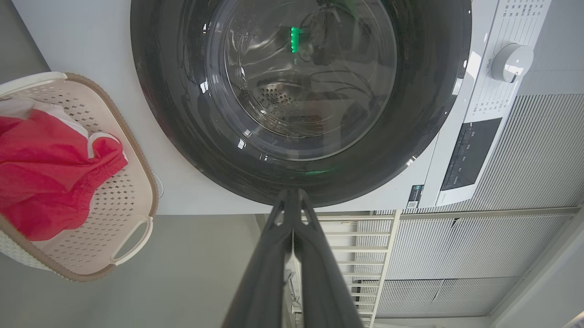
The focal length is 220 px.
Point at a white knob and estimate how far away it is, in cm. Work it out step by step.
Pixel: (512, 63)
Edge pixels: (506, 82), (516, 43)
Span in the image = sqrt((516 - 506)^2 + (82 - 43)^2) = 40 px
Physical span ≈ 5.5 cm
Distance = focal length * physical span / span in the image = 220 * 5.5 / 40 = 30.2 cm
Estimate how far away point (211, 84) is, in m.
0.411
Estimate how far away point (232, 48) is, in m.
0.380
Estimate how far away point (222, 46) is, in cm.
37.7
